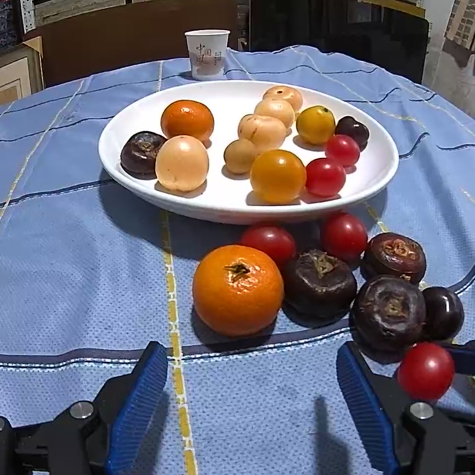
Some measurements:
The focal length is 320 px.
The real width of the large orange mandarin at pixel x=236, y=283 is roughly 4 centimeters.
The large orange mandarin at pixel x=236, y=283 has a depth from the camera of 14 centimeters.
